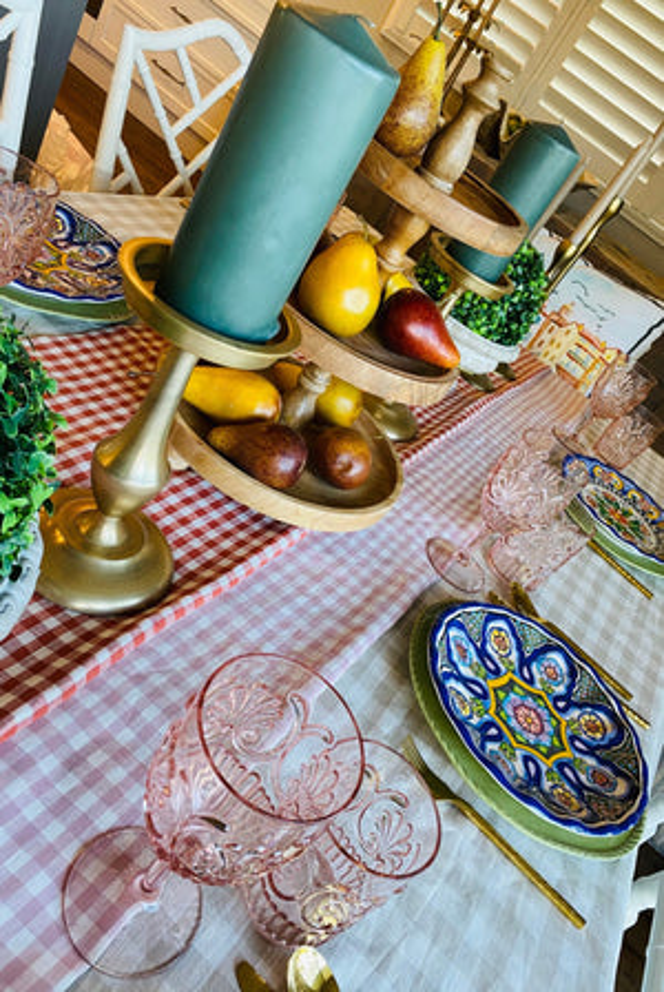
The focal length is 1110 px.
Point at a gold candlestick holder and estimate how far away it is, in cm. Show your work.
Position in the image: (136, 461)
Endpoints: (83, 612), (167, 244)
Size in pixels = √((167 - 83)² + (612 - 244)²) = 377 px
True size ≈ 20.4 cm
Depth = focal length · true size / size in pixels = 1110 · 20.4 / 377 = 60.1 cm
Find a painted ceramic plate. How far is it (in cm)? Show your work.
Position in the image: (530, 727)
Endpoints: (428, 612), (634, 844)
Size in pixels = √((634 - 428)² + (844 - 612)²) = 310 px
True size ≈ 21.1 cm
Depth = focal length · true size / size in pixels = 1110 · 21.1 / 310 = 75.6 cm
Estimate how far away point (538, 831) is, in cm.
67.0
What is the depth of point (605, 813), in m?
0.72
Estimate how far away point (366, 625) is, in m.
0.73
